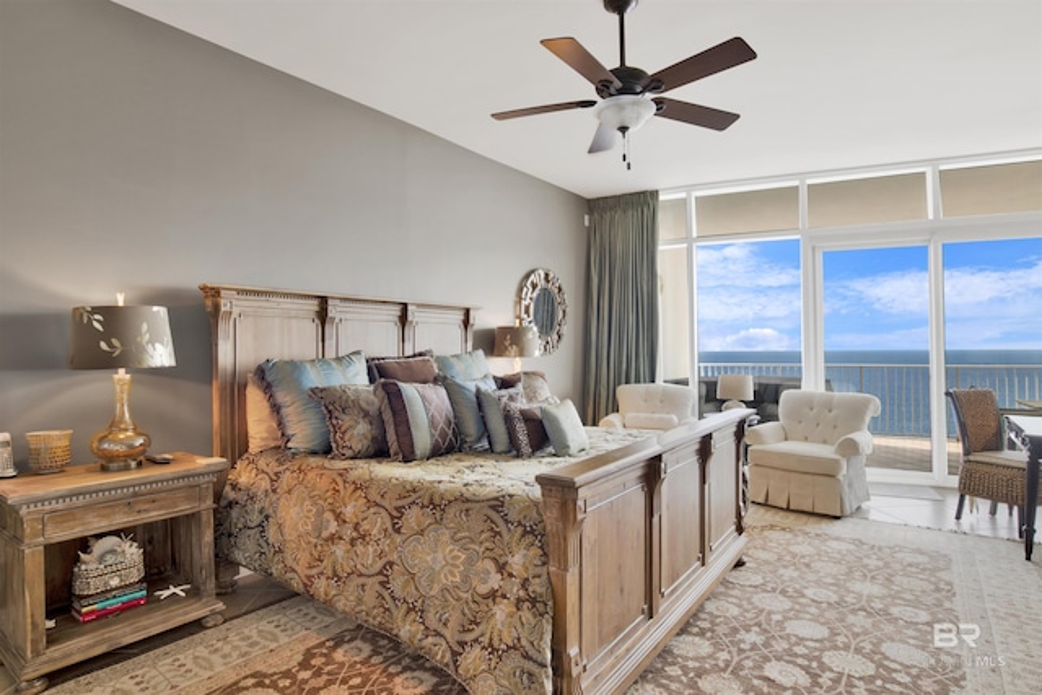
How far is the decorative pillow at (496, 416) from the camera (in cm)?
285.9
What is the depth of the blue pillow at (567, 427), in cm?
274.8
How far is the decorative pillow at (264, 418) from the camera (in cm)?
292.2
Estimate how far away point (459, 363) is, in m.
3.800
